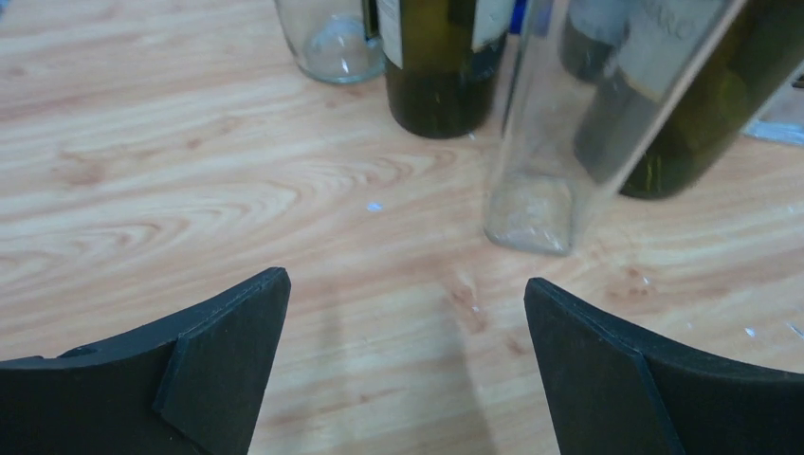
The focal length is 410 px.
In the direction the gripper is pointing, how far off is the wine bottle at 445,35 in mm? Answer in JSON. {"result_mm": 126}
Does the wine bottle at 445,35 lie on the left-hand or right-hand side of the gripper? Answer in JSON. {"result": "right"}
